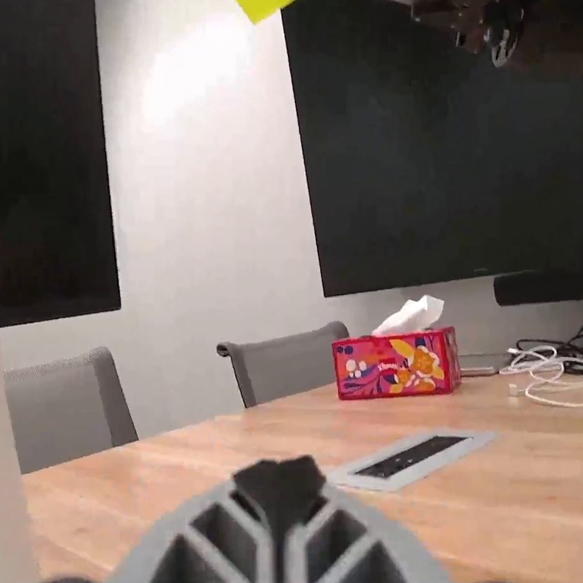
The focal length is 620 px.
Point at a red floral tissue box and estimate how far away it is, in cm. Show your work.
Pixel: (418, 363)
Endpoints: (336, 372), (458, 359)
Size in the image = sqrt((458 - 336)^2 + (372 - 359)^2) = 123 px
Actual size: about 24.0 cm
Depth = focal length * actual size / size in the image = 620 * 24.0 / 123 = 121.0 cm
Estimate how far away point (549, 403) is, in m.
0.92
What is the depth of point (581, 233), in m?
1.30
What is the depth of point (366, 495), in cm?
63.8
